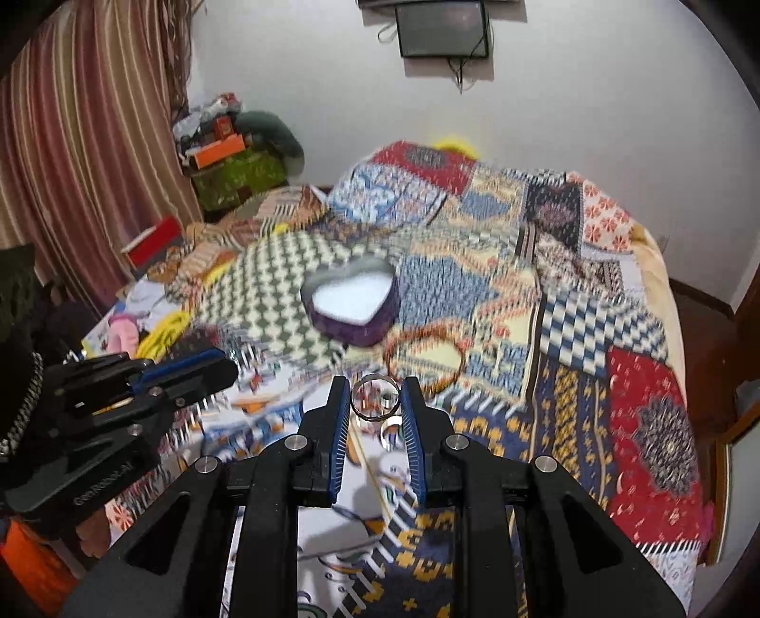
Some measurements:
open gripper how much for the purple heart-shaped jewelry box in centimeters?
~9.2 cm

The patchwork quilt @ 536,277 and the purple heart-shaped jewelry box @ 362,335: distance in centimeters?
~20.7 cm

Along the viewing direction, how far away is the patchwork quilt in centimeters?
~29.3 cm

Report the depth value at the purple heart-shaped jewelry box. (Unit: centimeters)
~26.2 cm

